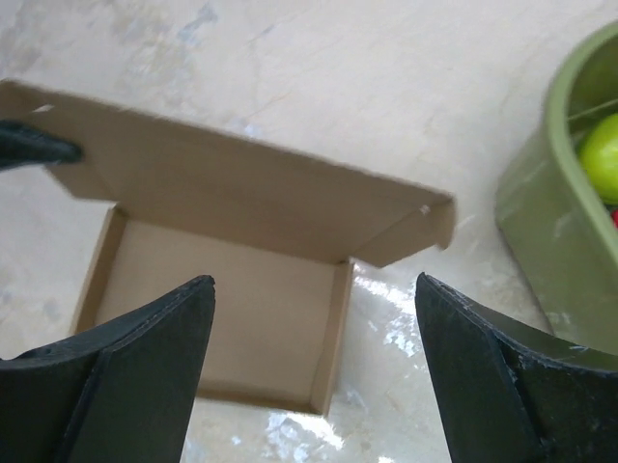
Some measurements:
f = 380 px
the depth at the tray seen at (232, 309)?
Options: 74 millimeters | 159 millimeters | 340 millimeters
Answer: 340 millimeters
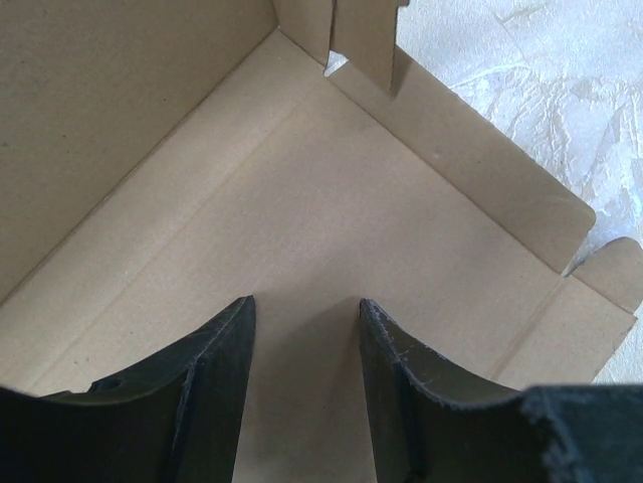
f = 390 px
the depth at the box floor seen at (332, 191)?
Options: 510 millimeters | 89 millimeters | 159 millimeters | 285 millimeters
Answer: 159 millimeters
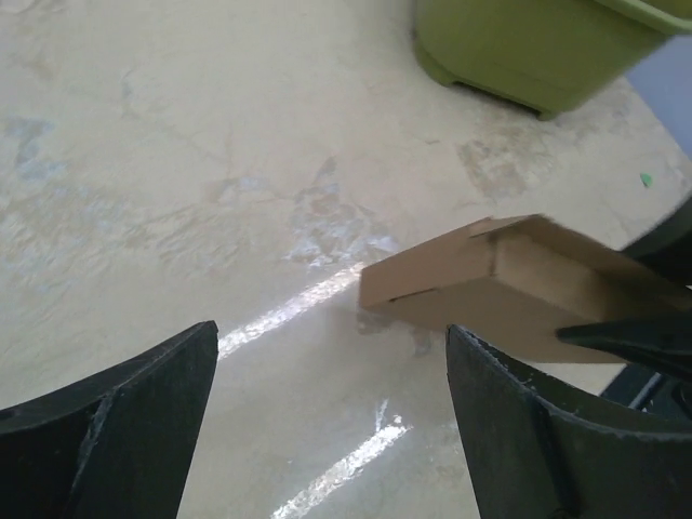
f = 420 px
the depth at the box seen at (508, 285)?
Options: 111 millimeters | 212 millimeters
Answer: 212 millimeters
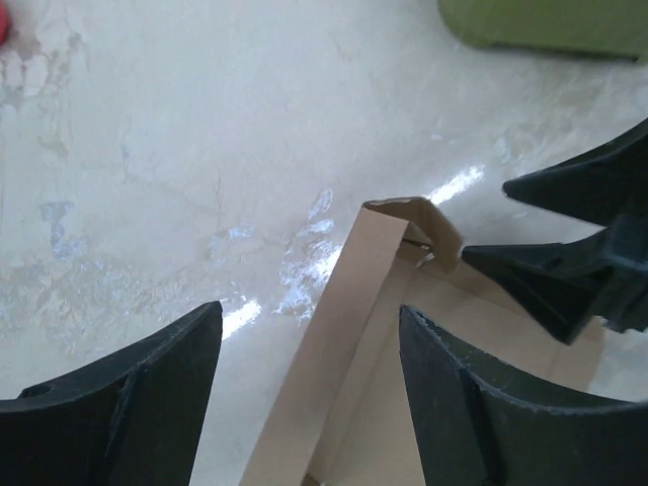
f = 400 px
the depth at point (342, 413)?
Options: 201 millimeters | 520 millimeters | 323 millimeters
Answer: 323 millimeters
